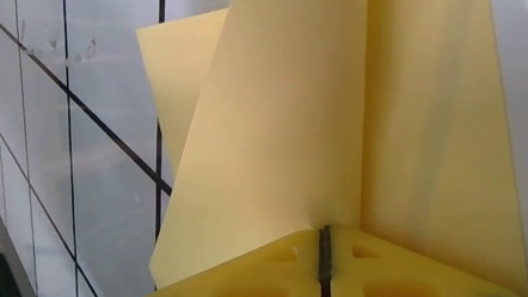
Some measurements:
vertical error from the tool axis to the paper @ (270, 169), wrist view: 0.016 m up.
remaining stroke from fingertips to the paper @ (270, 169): 0.006 m.
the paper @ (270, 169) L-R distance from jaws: 0.011 m to the left.
